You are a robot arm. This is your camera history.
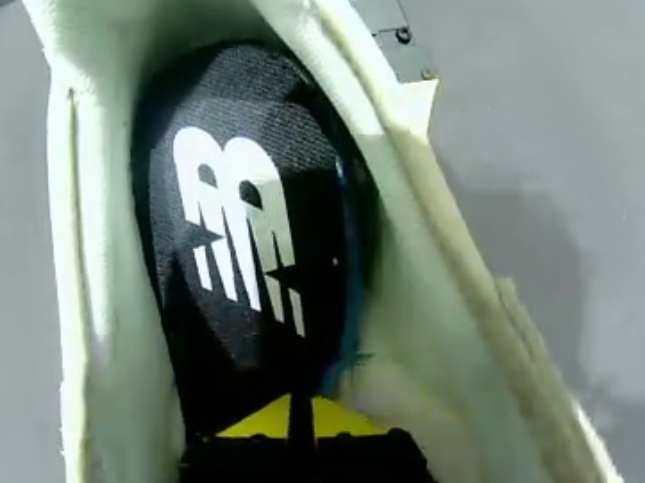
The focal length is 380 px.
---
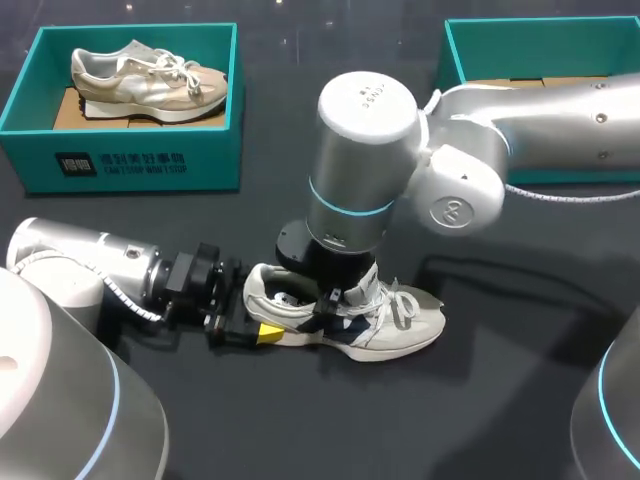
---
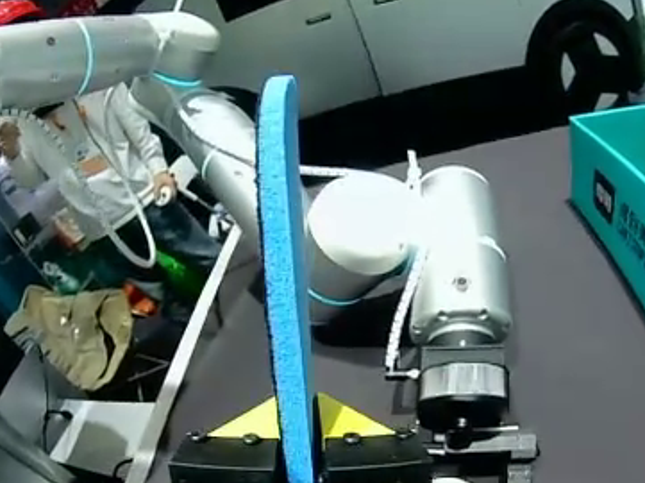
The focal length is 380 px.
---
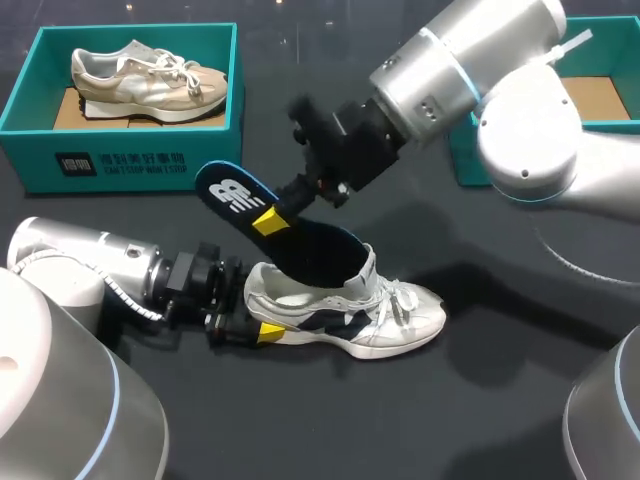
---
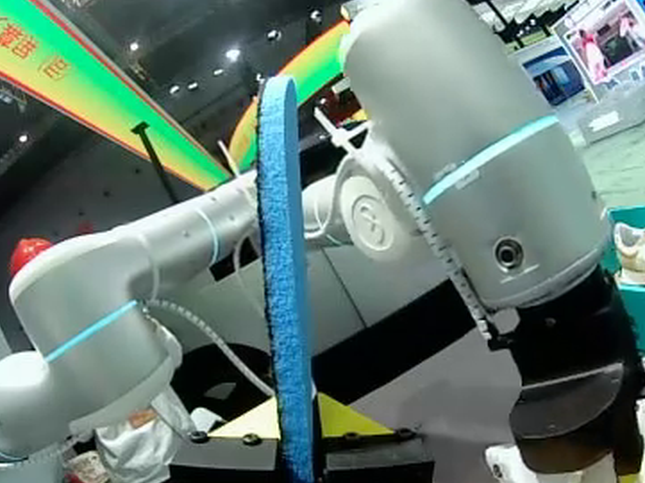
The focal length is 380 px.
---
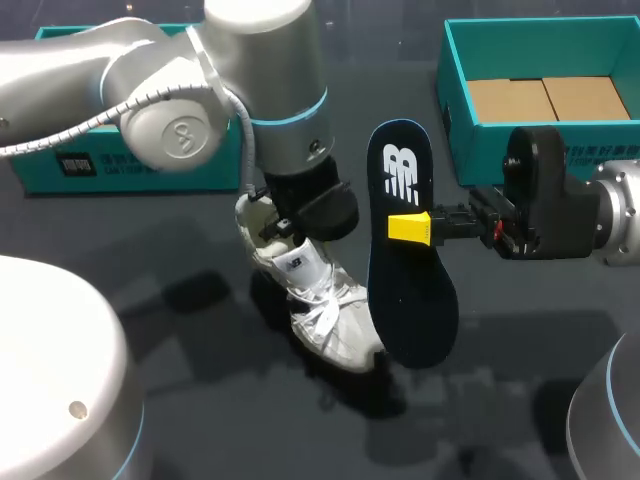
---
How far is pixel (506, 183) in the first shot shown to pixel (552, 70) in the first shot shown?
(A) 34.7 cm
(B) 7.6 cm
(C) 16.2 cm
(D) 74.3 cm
B
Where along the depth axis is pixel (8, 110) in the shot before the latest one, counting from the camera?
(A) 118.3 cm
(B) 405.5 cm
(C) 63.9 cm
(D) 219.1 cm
B
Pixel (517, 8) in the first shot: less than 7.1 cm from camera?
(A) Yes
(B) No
B
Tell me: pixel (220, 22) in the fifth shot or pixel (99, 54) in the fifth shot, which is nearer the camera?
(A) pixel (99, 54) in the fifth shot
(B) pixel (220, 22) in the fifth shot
A
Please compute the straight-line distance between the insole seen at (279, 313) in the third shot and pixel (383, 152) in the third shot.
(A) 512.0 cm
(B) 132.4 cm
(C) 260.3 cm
C
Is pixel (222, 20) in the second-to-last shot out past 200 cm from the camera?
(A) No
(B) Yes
B
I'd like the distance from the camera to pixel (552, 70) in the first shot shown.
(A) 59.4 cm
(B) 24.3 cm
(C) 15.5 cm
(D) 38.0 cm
C
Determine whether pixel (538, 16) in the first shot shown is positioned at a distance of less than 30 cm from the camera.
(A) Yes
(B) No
A
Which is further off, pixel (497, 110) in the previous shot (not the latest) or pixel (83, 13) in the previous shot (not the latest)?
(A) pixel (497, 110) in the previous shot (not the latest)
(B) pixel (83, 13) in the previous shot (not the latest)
B
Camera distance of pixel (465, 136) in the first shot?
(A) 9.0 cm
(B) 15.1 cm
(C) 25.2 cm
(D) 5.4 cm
B
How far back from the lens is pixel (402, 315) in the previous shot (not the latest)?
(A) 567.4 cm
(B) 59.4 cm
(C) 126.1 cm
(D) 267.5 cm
D
